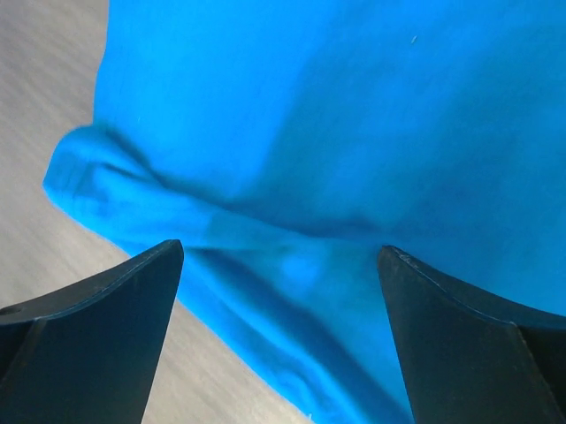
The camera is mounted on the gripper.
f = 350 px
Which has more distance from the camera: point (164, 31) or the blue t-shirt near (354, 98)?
Point (164, 31), it's more distant.
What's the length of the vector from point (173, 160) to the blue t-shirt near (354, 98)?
I get 10.8 centimetres.
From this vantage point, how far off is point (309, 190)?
It's roughly 16.3 centimetres from the lens.
